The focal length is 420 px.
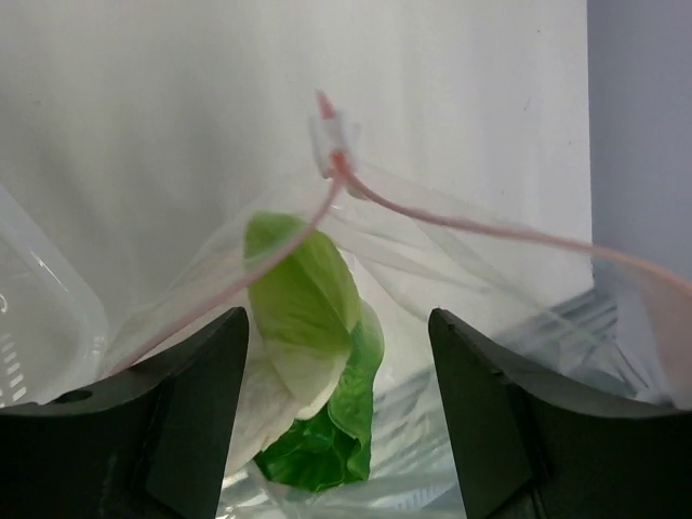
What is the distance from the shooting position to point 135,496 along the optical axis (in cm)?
7.0

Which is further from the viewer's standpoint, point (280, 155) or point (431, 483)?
point (431, 483)

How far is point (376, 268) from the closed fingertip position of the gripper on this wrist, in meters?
0.29

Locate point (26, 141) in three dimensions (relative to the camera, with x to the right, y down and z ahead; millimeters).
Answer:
(-202, -77, 262)

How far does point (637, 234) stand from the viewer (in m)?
0.72

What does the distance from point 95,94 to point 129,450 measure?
0.29 m

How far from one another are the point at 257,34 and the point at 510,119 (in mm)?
350

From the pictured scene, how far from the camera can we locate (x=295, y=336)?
17.3 cm

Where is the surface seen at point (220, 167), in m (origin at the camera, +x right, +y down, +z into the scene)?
(-0.101, -0.077, 0.334)

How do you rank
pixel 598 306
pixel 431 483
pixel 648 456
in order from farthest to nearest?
pixel 598 306, pixel 431 483, pixel 648 456

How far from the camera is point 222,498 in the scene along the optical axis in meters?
0.36

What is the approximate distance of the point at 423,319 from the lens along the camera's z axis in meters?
0.48

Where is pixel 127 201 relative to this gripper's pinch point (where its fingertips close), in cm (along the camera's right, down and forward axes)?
(-15.5, -6.3, 14.8)

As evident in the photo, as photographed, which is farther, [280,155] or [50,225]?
[280,155]

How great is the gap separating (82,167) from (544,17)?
59.7 cm

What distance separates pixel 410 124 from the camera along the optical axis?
445 mm

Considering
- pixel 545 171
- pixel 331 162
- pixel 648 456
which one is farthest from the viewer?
pixel 545 171

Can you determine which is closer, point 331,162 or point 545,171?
point 331,162

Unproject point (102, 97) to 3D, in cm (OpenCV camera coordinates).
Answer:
(-16.7, -11.3, 28.3)

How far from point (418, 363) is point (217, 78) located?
35.5 centimetres

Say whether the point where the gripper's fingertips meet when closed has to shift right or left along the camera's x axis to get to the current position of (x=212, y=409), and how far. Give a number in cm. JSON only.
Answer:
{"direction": "left", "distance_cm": 3.3}

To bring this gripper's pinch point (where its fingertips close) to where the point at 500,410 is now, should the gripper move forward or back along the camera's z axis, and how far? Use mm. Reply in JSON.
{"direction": "back", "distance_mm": 64}

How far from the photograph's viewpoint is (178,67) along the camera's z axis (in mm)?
309

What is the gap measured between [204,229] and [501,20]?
0.45 metres

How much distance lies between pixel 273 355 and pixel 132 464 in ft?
0.35

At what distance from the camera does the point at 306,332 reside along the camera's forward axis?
172 mm

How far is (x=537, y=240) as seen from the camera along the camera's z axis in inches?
23.15
